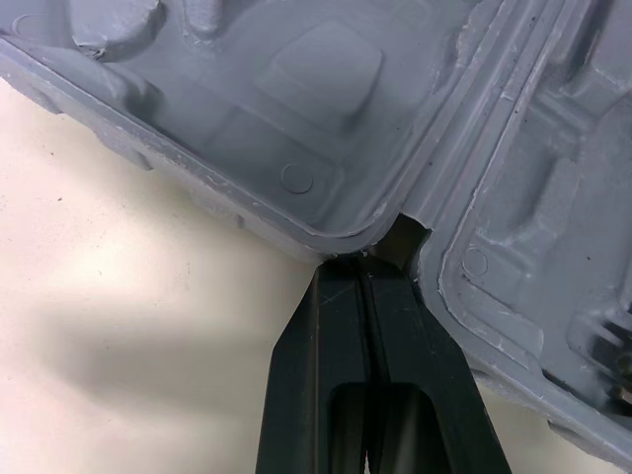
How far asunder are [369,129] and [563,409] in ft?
0.259

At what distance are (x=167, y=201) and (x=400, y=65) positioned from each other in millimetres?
76

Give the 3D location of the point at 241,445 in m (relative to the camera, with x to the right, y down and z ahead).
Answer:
(-0.017, 0.046, 0.085)

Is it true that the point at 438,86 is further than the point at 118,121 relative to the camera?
Yes

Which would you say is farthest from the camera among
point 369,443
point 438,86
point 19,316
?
point 438,86

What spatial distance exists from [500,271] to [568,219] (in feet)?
0.104

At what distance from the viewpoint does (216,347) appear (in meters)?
0.091

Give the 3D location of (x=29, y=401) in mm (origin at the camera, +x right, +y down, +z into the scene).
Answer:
(-59, 34, 79)

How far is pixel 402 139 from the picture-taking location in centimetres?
10.2

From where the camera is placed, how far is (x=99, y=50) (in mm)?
92

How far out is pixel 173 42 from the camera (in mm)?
103

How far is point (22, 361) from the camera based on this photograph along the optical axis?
81 mm

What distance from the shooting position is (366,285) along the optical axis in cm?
7.8

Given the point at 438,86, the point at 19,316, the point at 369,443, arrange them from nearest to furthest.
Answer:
the point at 369,443 < the point at 19,316 < the point at 438,86

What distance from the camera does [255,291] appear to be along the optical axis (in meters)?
0.093

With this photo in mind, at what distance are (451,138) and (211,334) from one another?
75 mm

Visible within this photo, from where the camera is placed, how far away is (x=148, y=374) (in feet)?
0.283

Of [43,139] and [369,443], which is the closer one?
[369,443]

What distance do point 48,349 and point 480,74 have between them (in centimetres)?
12.5

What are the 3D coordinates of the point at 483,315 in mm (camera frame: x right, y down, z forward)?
(37, 17, 86)

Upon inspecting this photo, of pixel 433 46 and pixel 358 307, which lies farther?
pixel 433 46

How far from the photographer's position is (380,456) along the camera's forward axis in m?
0.063
